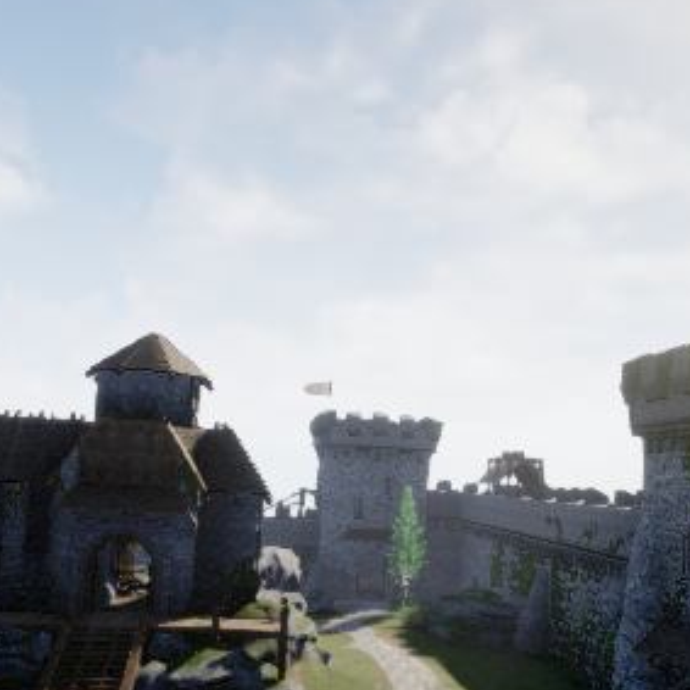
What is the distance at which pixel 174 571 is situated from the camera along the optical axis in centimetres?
3612

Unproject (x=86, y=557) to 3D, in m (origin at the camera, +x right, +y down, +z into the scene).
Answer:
(-11.62, 9.96, 35.75)

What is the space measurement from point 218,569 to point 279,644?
6.73 m

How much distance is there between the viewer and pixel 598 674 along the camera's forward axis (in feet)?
123

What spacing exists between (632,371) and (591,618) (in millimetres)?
18020

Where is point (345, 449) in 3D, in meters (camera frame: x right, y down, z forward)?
(0.27, 10.40, 72.79)

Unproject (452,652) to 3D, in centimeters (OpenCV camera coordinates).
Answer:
(715, 2048, 4876)

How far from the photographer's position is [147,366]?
40.8 metres

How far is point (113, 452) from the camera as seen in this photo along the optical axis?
36906 millimetres

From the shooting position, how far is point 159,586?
35.8 meters

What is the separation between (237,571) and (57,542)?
8.69 meters

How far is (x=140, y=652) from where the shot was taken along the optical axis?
31547 millimetres

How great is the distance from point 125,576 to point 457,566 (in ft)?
126

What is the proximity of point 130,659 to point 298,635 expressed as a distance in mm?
9444

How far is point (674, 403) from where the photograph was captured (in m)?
30.0

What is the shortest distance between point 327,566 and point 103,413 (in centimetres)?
3609

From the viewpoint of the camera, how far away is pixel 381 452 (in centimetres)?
7326

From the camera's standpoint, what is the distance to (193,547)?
36.4 metres
